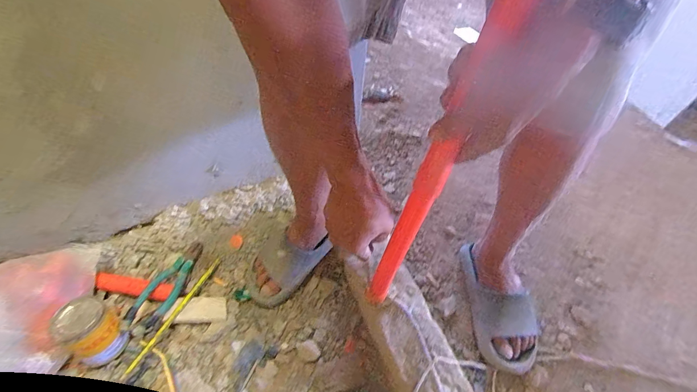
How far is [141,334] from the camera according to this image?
0.68 meters

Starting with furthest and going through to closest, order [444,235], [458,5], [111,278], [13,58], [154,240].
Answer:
1. [458,5]
2. [444,235]
3. [154,240]
4. [111,278]
5. [13,58]

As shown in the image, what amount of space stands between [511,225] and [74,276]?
2.863 ft

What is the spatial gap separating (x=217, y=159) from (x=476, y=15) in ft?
6.15

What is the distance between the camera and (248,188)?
80.9 cm

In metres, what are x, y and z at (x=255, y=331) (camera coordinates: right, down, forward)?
(-0.182, 0.266, 0.691)

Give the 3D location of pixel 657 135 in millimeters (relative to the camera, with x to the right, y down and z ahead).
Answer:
(1073, -208, 1223)

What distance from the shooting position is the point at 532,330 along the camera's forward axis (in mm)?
670

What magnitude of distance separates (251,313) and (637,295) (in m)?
0.83

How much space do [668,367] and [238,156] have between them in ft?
3.10

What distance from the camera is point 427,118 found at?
3.882 feet

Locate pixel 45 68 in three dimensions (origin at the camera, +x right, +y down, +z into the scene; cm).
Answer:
(-44.2, -18.7, 51.5)

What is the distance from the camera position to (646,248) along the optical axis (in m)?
0.87

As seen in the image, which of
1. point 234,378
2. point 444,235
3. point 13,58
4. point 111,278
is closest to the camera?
point 13,58

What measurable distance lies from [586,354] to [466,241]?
312 millimetres

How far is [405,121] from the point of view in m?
1.18

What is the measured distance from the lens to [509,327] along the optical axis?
2.204 ft

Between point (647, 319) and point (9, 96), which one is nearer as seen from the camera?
point (9, 96)

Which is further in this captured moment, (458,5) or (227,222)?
(458,5)

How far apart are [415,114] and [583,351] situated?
81.4cm

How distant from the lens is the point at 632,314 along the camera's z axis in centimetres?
73.9

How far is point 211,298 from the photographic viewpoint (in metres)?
0.72

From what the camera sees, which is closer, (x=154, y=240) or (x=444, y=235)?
(x=154, y=240)
